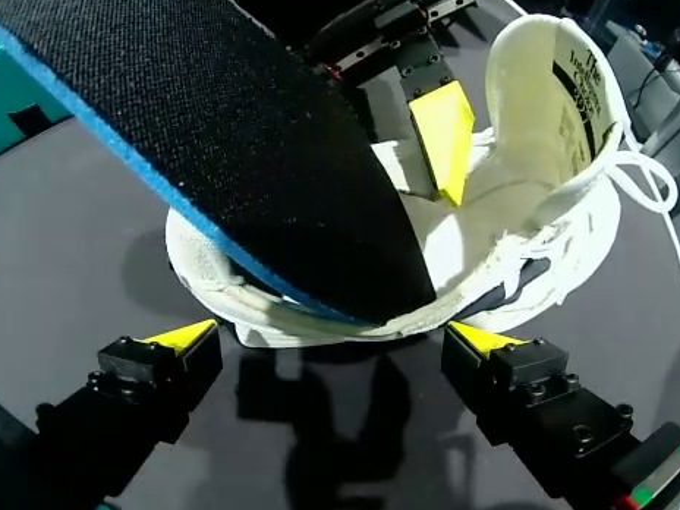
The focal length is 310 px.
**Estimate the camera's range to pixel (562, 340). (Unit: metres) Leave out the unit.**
0.183

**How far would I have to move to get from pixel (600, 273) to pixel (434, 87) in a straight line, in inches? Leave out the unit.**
9.1

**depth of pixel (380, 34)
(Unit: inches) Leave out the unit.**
4.8

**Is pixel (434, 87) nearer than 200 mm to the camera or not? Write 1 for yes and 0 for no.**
1

